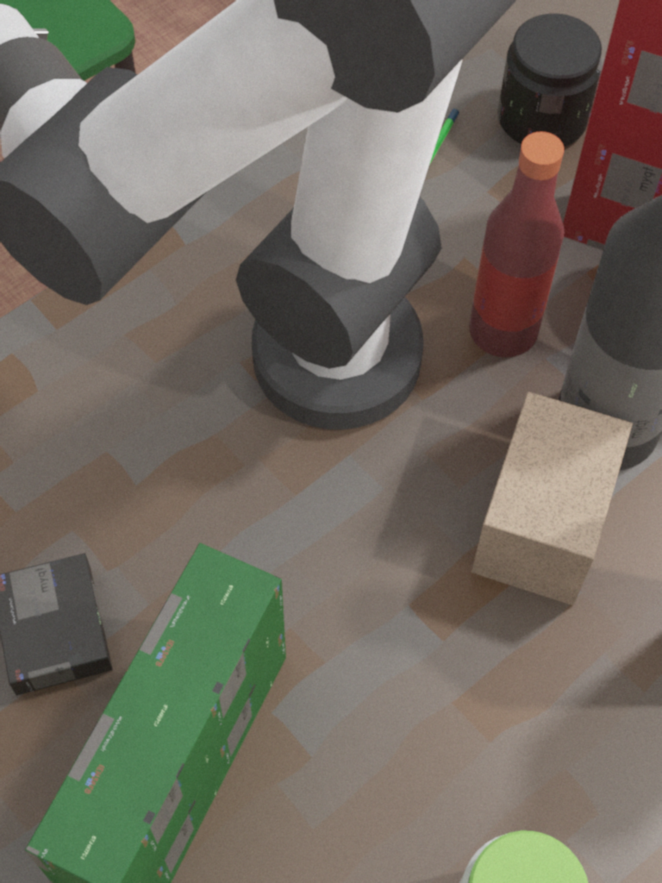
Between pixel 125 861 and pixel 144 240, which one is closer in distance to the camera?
pixel 125 861

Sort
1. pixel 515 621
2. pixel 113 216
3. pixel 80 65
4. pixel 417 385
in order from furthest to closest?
1. pixel 80 65
2. pixel 417 385
3. pixel 515 621
4. pixel 113 216

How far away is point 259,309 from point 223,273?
16.9 cm

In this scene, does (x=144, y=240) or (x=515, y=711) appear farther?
(x=515, y=711)

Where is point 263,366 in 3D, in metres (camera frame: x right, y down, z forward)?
(-0.055, -0.062, 1.118)

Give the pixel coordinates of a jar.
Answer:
[550,78]

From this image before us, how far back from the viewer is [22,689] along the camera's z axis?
1.009 metres

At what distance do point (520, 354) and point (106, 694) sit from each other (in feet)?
1.461

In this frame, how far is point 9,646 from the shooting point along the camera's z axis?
3.300 ft

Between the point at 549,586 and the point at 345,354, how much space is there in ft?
0.773

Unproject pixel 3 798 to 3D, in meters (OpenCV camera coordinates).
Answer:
(-0.234, 0.256, 0.980)

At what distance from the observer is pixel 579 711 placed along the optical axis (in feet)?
3.332

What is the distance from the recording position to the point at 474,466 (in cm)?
111.5

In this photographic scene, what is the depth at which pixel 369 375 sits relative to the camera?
1.114 metres

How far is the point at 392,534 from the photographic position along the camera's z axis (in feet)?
3.557

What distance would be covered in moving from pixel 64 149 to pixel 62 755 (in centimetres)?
43.3

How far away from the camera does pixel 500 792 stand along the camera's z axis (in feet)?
3.235

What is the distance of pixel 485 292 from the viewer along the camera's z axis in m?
1.105
